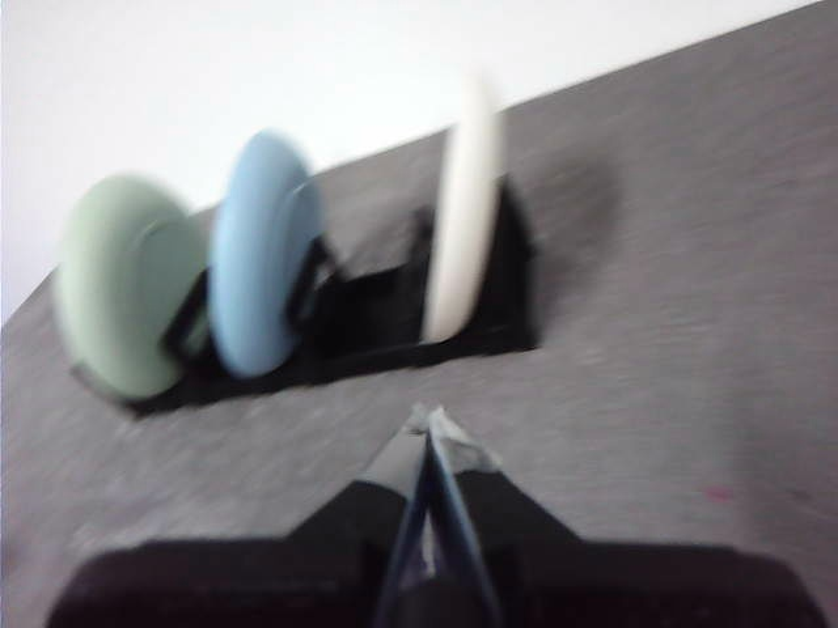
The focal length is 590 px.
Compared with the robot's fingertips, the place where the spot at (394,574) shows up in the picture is lower.
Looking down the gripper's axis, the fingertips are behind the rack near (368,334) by 35.0 centimeters.
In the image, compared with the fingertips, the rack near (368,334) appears higher.
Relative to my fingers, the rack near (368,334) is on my left.
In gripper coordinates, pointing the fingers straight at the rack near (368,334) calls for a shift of 5.1 centimeters left and 12.8 centimeters down.
